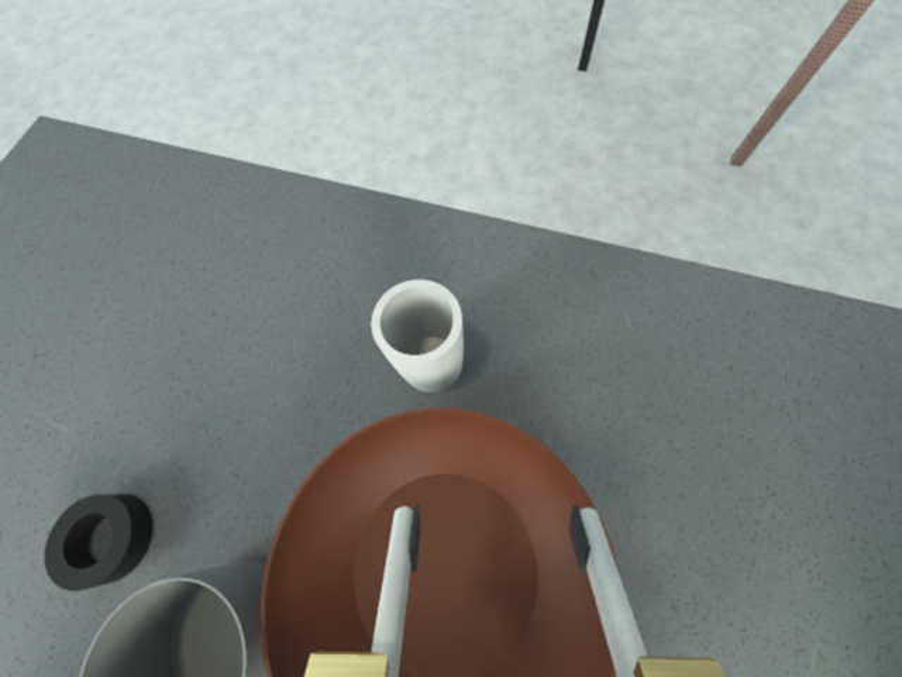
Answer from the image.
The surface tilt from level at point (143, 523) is 90°.
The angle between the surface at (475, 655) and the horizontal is 0°.
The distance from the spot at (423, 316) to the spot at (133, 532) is 9.1 in.
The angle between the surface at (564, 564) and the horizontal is 42°.
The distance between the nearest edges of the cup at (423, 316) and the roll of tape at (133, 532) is 7.7 in.
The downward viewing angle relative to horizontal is 69°.
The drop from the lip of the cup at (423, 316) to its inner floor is 3.0 in.
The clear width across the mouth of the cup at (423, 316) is 1.6 in.
